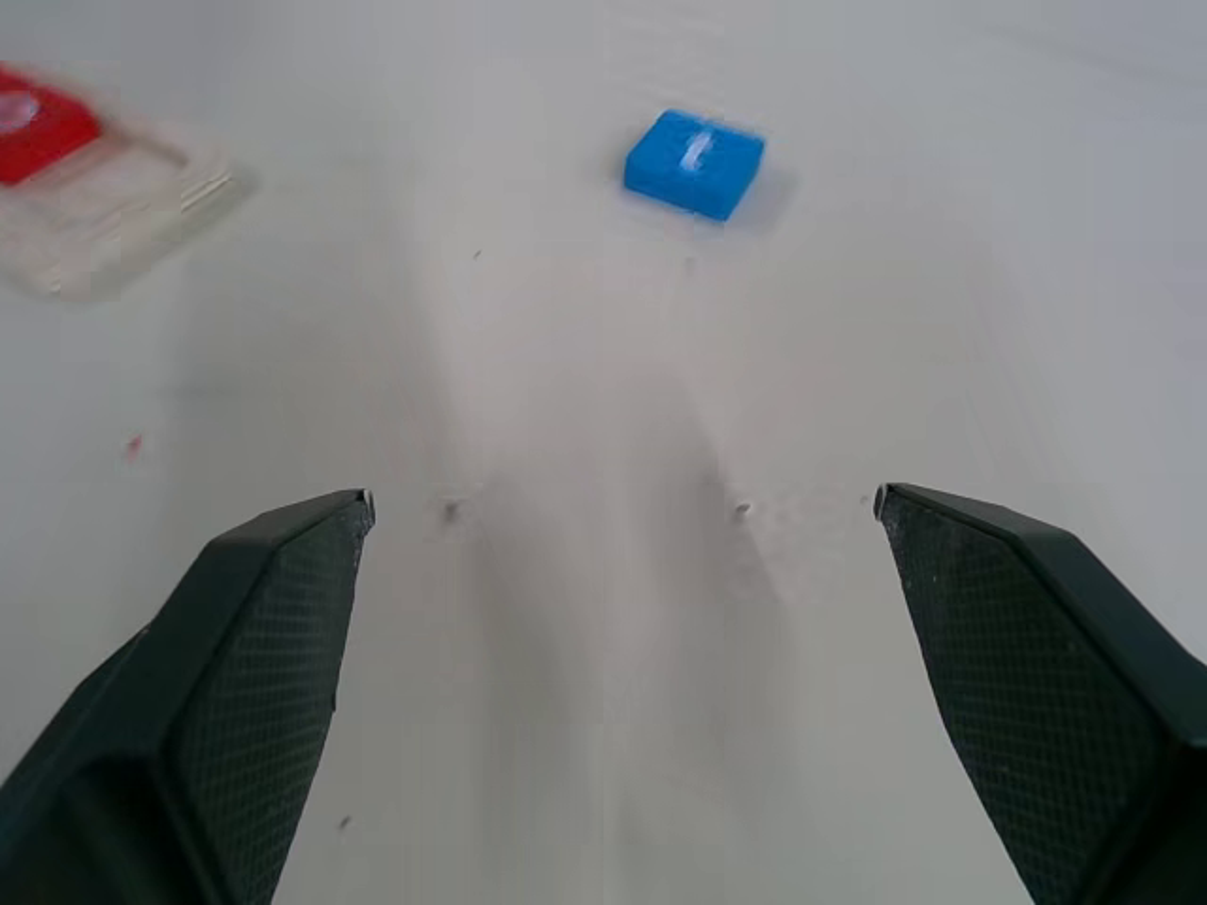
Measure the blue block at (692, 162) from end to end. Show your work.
Actual span ≈ 3.4 cm
Opposite edges: (638, 143), (750, 183)
Apparent span = sqrt((750 - 638)^2 + (183 - 143)^2) = 119 px
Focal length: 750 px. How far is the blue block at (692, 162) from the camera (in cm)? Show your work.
Depth = focal length * actual span / apparent span = 750 * 3.4 / 119 = 21.4 cm
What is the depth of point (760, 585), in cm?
14.7
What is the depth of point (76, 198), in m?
0.201
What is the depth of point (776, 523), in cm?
15.4
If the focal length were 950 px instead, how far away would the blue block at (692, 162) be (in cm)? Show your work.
Depth = focal length * actual span / apparent span = 950 * 3.4 / 119 = 27.1 cm
